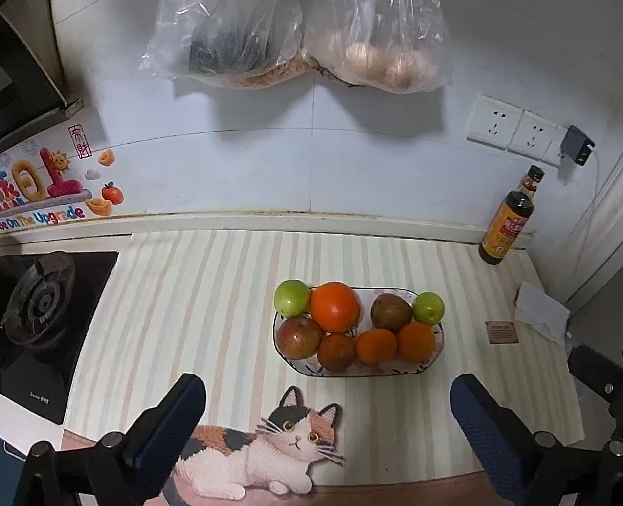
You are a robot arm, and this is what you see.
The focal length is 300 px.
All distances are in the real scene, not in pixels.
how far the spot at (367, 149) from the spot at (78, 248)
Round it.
About 28 inches.
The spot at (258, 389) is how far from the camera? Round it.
16 inches.
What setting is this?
A kitchen countertop
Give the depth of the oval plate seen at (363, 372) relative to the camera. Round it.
Looks like 16 inches.
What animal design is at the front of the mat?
It shows a white cat with orange and black patches.
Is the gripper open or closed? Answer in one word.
Open
